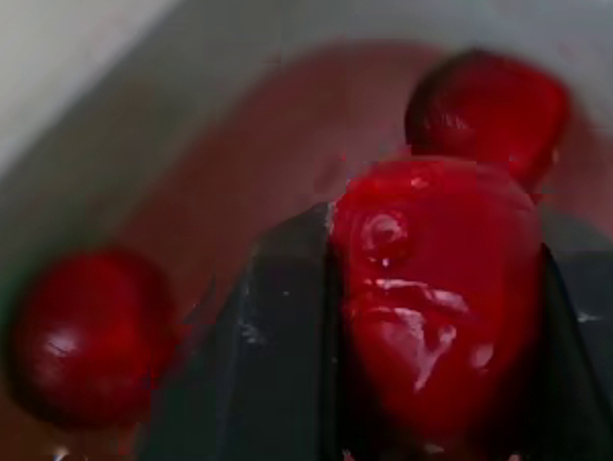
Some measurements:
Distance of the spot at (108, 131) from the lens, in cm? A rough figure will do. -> 15 centimeters
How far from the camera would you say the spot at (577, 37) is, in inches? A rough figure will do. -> 6 inches
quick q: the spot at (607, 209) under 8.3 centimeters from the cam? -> no
